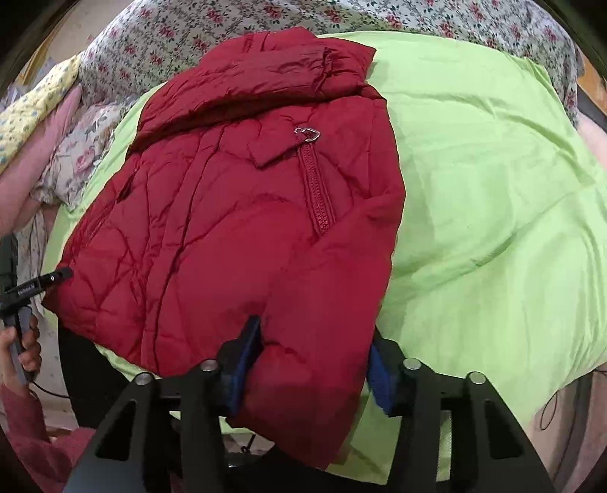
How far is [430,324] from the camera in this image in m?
0.12

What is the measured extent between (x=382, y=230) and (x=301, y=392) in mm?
96

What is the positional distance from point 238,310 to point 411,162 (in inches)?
7.91

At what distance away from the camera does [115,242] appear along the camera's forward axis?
234 mm

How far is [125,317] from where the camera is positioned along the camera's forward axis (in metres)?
0.18

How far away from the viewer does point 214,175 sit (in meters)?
0.23

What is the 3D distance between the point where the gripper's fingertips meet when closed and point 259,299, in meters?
0.04

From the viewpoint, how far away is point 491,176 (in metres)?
0.17

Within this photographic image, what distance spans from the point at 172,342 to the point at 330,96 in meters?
0.32

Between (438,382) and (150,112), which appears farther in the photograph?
(150,112)

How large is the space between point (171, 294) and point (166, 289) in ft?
0.04

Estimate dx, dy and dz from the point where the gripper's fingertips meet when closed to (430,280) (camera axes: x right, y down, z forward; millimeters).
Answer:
(79, -23, 7)

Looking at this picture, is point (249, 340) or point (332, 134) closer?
point (249, 340)

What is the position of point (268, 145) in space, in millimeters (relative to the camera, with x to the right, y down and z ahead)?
(-40, -118, 220)

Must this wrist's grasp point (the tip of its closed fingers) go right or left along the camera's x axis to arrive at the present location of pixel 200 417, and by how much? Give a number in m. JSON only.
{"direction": "left", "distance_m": 0.031}

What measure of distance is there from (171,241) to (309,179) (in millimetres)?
154

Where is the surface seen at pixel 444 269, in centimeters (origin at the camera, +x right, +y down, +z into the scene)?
(9.1, 0.7, 13.6)

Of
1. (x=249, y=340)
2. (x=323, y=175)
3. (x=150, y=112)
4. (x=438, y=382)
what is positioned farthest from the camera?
(x=150, y=112)

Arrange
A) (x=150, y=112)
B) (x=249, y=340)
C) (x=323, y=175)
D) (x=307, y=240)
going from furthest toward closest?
(x=150, y=112), (x=323, y=175), (x=307, y=240), (x=249, y=340)

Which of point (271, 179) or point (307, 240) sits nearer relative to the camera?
point (307, 240)

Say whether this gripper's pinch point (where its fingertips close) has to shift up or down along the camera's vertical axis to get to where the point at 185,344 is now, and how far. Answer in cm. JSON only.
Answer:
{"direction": "down", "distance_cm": 3.1}

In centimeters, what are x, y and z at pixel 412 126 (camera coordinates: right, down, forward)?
(12.4, -15.6, 22.2)

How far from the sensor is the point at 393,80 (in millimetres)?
273

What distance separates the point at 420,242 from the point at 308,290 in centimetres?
10.6

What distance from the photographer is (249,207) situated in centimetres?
18.6

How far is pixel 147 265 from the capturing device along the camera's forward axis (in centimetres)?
21.3

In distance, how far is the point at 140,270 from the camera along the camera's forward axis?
0.21 metres
